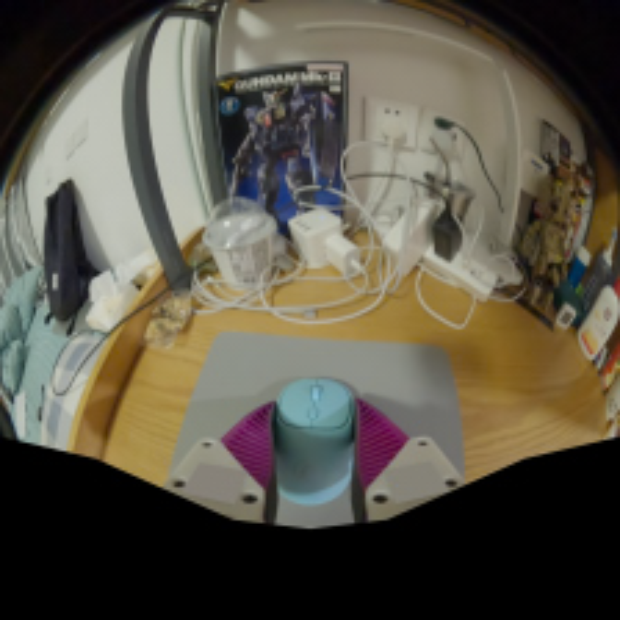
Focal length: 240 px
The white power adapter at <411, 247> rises 4.0 inches from the table.
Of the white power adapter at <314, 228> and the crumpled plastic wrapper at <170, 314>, the white power adapter is taller.
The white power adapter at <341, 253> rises 1.9 inches from the table.
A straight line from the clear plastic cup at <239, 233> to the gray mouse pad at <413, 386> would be 9.9 inches long.
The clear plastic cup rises 4.1 inches from the table.
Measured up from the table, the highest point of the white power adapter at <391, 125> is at 8.5 inches.
